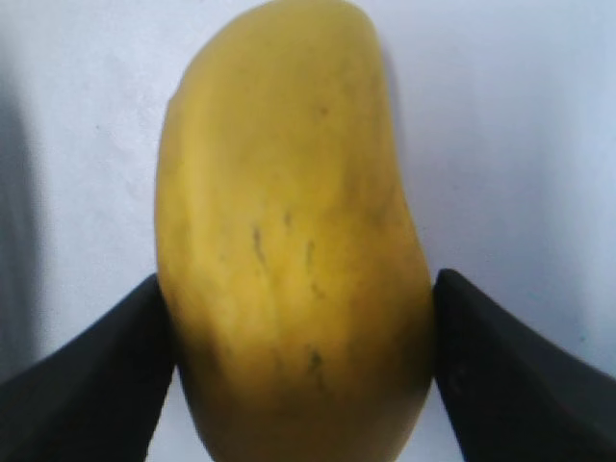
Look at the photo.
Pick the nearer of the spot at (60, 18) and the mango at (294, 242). the mango at (294, 242)
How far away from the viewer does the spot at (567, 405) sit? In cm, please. 6.5 cm
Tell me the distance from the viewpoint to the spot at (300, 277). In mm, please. 83 mm
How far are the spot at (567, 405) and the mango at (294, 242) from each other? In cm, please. 4.7 cm
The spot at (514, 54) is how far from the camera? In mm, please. 128 mm
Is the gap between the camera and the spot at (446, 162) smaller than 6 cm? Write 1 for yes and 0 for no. 0
